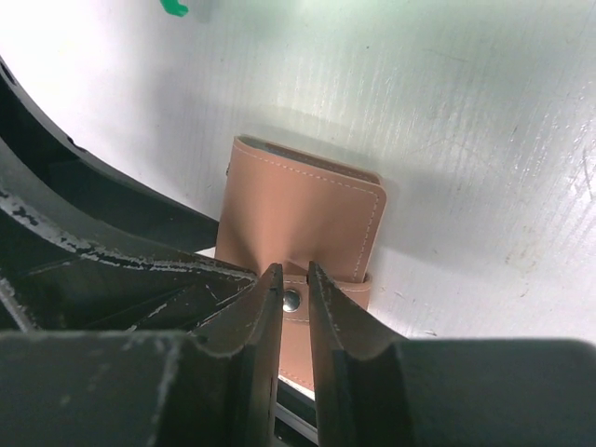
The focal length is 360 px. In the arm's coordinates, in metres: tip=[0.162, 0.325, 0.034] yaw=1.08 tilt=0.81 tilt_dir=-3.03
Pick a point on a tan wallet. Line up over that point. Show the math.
Tan wallet: at (299, 209)
Where the gripper would land: (298, 269)
Error right in the picture ≈ 0.002 m
Error up in the picture ≈ 0.026 m
Picture right, in the arm's axes = (cos(yaw), sin(yaw)) = (cos(1.08), sin(1.08)) = (0.471, 0.882)
Picture up, in the arm's axes = (-sin(yaw), cos(yaw)) = (-0.882, 0.471)
Move = error right × picture right + error up × picture up = 0.002 × (0.471, 0.882) + 0.026 × (-0.882, 0.471) = (-0.022, 0.014) m
New position = tip + move = (0.162, 0.325) + (-0.022, 0.014) = (0.140, 0.339) m
Length of the move = √((-0.022)² + 0.014²) = 0.026 m
Lined up before the move (within 0.02 m)? 0.026 ≥ 0.02, so no
